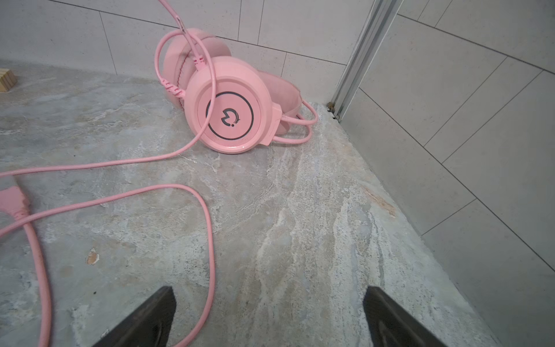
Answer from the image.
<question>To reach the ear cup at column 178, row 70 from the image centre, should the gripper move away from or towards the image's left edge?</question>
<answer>Towards</answer>
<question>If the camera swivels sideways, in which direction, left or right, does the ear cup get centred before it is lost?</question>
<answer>Left</answer>
